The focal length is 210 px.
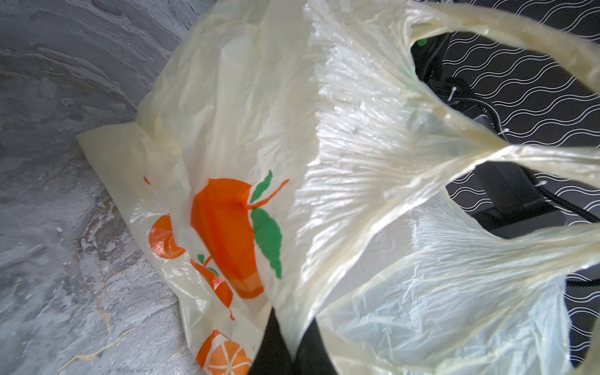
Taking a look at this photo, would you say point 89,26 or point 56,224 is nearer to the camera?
point 56,224

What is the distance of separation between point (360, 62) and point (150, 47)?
0.981 feet

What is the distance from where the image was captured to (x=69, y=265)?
0.17 m

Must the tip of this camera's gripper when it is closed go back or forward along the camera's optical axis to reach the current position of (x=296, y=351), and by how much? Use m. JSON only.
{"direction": "back", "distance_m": 0.032}

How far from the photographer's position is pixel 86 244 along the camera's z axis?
180 millimetres

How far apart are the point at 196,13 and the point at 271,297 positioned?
1.356ft

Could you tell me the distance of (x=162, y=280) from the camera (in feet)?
0.71

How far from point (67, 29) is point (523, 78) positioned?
2.973 feet

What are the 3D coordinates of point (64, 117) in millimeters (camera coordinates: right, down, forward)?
(-206, -49, 187)

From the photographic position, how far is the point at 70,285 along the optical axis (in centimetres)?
16.8

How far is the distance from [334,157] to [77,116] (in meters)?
0.25

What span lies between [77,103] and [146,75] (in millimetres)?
79

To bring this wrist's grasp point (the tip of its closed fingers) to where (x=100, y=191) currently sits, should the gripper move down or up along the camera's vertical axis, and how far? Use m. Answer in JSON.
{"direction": "up", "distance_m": 0.038}

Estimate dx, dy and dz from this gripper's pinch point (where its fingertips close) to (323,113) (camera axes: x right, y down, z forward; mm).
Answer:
(10, -72, -22)

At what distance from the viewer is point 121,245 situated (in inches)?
7.78

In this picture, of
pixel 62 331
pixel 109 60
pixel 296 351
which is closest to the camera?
pixel 296 351

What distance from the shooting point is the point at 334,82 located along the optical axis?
7.6 cm

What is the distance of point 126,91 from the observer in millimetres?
231

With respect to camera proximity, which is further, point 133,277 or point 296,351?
point 133,277

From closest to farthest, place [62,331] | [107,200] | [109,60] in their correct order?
[62,331] → [107,200] → [109,60]

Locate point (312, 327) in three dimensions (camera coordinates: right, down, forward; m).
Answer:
(0.005, 0.045, 0.067)

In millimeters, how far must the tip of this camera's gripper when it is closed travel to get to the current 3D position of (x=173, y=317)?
195

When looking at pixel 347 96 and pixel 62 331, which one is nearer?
pixel 347 96

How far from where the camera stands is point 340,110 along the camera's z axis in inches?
2.96

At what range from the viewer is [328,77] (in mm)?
76

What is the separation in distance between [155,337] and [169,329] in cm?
1.2

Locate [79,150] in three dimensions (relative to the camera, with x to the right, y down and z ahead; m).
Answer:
(-0.195, -0.023, 0.190)
